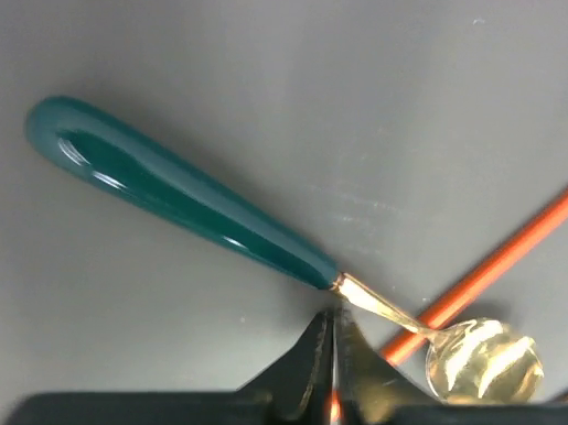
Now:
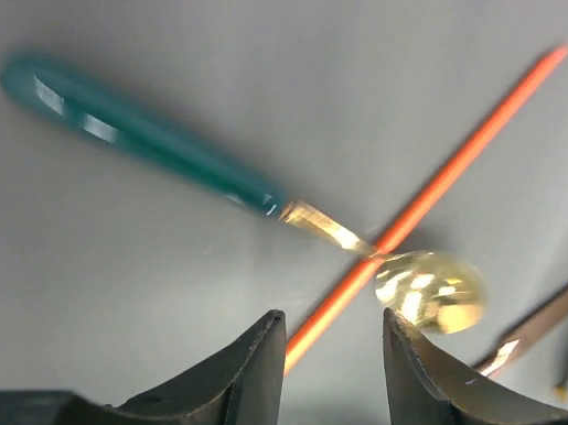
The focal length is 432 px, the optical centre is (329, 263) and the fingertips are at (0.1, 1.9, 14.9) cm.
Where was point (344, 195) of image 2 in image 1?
[395, 268]
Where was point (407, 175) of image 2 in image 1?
[470, 249]
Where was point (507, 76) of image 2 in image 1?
out of view
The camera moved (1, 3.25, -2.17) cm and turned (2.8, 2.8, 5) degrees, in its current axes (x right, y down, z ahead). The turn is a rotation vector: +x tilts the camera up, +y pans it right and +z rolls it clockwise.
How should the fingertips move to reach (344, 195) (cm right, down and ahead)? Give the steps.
Same point in image 1: (395, 268)
Lens distortion: small
With the camera's turn undone = (395, 268) rotated by (-2.8, -2.8, -5) degrees = (375, 284)
Parallax in y = 284 - 195 = 89 px
Pixels from centre = 284 - 263 = 21 px
Depth = (focal length × move down - pixels from centre × move ahead) / parallax = (432 × 3.25 - 21 × (-2.17)) / 89 = (1404 - (-45.57)) / 89 = 1449.57 / 89 = 16.3 cm
Right of the camera = (x - centre x) × depth / focal length = (344 - 329) × 16.3 / 432 = 0.6 cm
Down from the camera = (y - centre y) × depth / focal length = (195 - 263) × 16.3 / 432 = -2.6 cm
Offset = (right, down, depth) - fingertips = (0.6, -2.6, 16.3) - (0.1, 1.9, 14.9) = (0.5, -4.5, 1.4) cm
Would the fingertips close on that exact spot? no
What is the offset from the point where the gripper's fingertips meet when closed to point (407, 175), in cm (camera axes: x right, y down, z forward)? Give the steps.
Same point in image 1: (470, 249)
Lens distortion: small
With the camera's turn undone = (470, 249) rotated by (-2.8, -2.8, -5) degrees = (446, 259)
Parallax in y = 259 - 175 = 84 px
Pixels from centre = 259 - 263 = -4 px
Depth = (focal length × move down - pixels from centre × move ahead) / parallax = (432 × 3.25 - (-4) × (-2.17)) / 84 = (1404 - 8.68) / 84 = 1395.32 / 84 = 16.6 cm
Right of the camera = (x - centre x) × depth / focal length = (407 - 329) × 16.6 / 432 = 3.0 cm
Down from the camera = (y - centre y) × depth / focal length = (175 - 263) × 16.6 / 432 = -3.4 cm
Offset = (right, down, depth) - fingertips = (3.0, -3.4, 16.6) - (0.1, 1.9, 14.9) = (2.9, -5.3, 1.7) cm
Would the fingertips close on that exact spot? no
